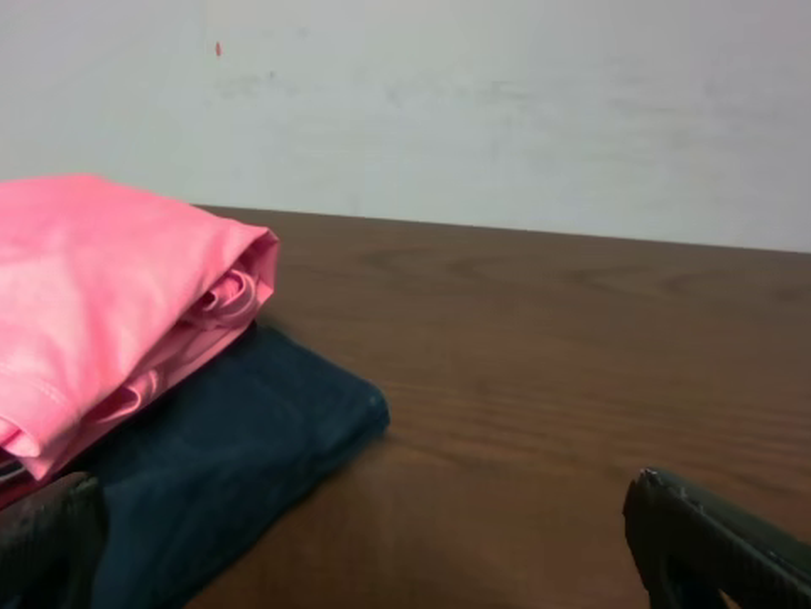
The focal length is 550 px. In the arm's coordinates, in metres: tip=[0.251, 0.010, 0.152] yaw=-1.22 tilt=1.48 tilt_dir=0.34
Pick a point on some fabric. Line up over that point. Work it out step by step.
Fabric: at (32, 298)
Going straight down, the gripper lands: below the picture
Gap right in the picture ≈ -0.136 m
Gap up in the picture ≈ 0.133 m
Picture right, in the arm's axes = (cos(yaw), sin(yaw)) = (cos(-1.22), sin(-1.22)) = (0.344, -0.939)
Picture up, in the arm's axes = (-sin(yaw), cos(yaw)) = (0.939, 0.344)
Move = gap right × picture right + gap up × picture up = -0.136 × (0.344, -0.939) + 0.133 × (0.939, 0.344) = (0.078, 0.173) m
Goal = tip + move = (0.251, 0.010) + (0.078, 0.173) = (0.329, 0.183) m
Distance to move = √(0.078² + 0.173²) = 0.190 m
Lined up before the move (within 0.02 m)? 0.190 ≥ 0.02, so no
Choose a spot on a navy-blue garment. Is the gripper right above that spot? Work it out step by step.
Navy-blue garment: at (239, 440)
Going straight down, the gripper lands: below the picture
Gap right in the picture ≈ -0.051 m
Gap up in the picture ≈ 0.123 m
Picture right, in the arm's axes = (cos(yaw), sin(yaw)) = (cos(-1.22), sin(-1.22)) = (0.344, -0.939)
Picture up, in the arm's axes = (-sin(yaw), cos(yaw)) = (0.939, 0.344)
Move = gap right × picture right + gap up × picture up = -0.051 × (0.344, -0.939) + 0.123 × (0.939, 0.344) = (0.098, 0.090) m
Goal = tip + move = (0.251, 0.010) + (0.098, 0.090) = (0.349, 0.100) m
Distance to move = √(0.098² + 0.090²) = 0.133 m
Lined up (within 0.02 m)? 0.133 ≥ 0.02, so no
